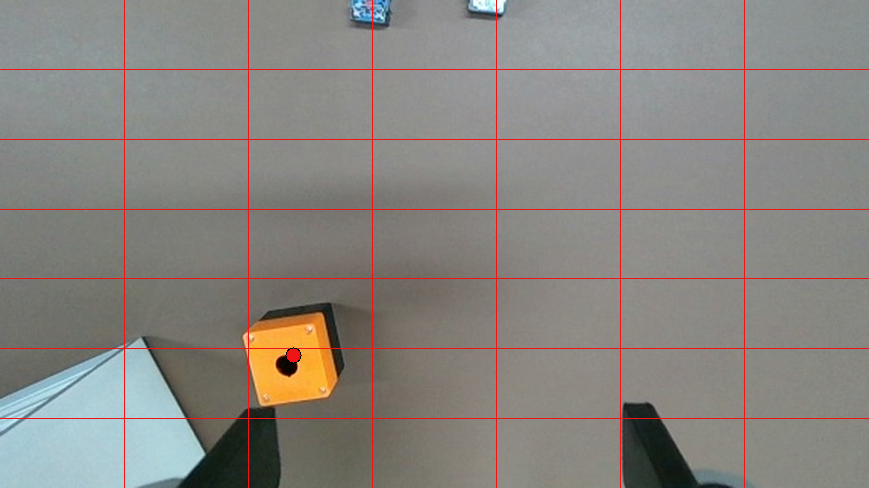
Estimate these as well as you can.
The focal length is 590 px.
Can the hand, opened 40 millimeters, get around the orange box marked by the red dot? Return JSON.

{"answer": false}

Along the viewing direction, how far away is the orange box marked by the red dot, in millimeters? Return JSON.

{"answer_mm": 571}

